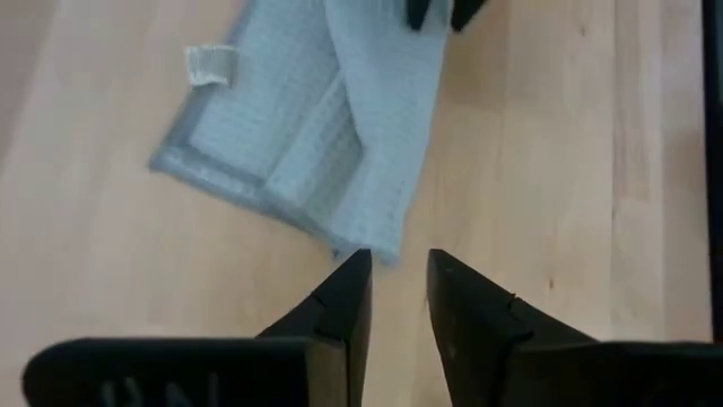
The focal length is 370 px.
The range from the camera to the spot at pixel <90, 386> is 35 mm.
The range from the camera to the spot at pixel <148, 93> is 203 mm.
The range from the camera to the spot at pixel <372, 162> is 224 mm.
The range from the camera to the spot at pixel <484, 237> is 239 mm.
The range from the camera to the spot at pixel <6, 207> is 181 mm.
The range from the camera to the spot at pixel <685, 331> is 269 mm.
